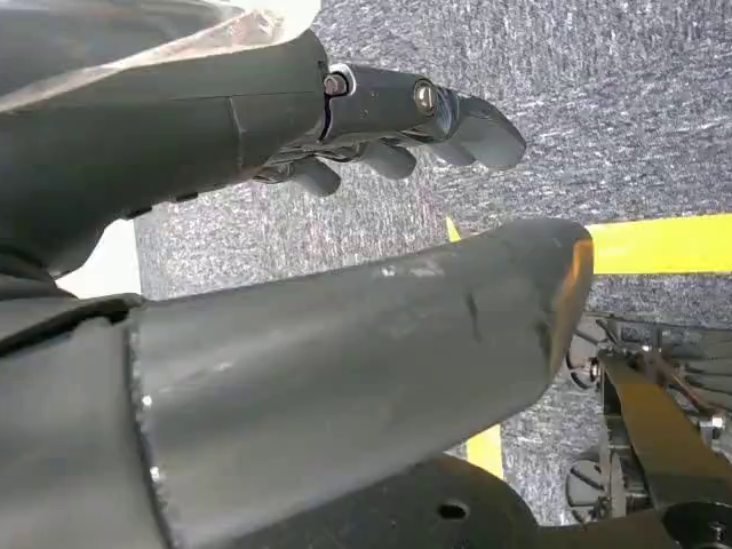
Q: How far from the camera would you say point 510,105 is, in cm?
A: roughly 71.3 cm
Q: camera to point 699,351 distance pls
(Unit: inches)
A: roughly 21.9 in
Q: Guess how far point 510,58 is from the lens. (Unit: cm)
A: roughly 70.1 cm
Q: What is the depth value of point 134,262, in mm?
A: roughly 1547 mm
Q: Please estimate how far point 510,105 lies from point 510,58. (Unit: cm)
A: roughly 6.6 cm
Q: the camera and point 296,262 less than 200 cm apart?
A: yes
